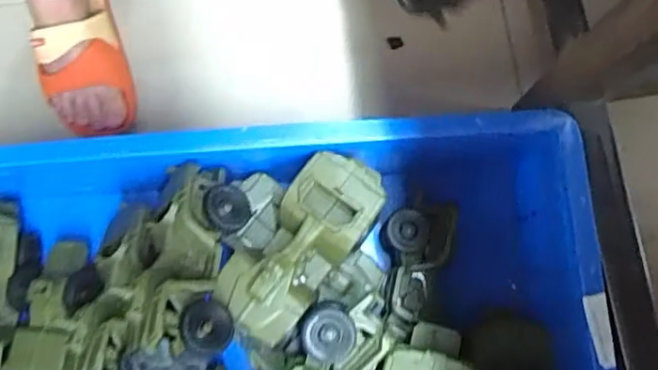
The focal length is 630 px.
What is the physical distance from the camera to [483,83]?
71.9 cm

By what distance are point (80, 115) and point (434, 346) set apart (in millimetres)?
438

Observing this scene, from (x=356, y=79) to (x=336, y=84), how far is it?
0.024 m

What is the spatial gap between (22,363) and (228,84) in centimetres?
36.0

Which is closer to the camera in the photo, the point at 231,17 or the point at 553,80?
the point at 553,80

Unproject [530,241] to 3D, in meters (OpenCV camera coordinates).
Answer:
(0.197, 0.056, 0.620)

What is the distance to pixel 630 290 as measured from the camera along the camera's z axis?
0.554 m

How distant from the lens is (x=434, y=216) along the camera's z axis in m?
0.614

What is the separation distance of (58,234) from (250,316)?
0.272m

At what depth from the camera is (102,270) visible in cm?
61.0

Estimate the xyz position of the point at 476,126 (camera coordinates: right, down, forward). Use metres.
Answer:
(0.132, -0.053, 0.568)

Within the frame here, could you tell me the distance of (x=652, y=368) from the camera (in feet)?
1.763

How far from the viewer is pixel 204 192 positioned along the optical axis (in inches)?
22.58

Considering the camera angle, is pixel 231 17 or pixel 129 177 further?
pixel 231 17

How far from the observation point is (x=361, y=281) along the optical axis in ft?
1.955

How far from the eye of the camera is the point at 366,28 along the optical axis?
73.1 centimetres

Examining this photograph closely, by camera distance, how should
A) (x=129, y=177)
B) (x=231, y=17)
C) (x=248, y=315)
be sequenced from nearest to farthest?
1. (x=248, y=315)
2. (x=129, y=177)
3. (x=231, y=17)

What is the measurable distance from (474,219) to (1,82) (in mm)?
556

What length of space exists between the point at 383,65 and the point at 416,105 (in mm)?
61

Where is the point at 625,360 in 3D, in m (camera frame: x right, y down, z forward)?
(0.251, 0.148, 0.536)

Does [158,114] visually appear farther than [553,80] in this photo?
Yes

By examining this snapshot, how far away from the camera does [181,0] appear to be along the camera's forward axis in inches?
29.10

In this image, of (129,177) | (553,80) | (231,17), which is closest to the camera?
(553,80)
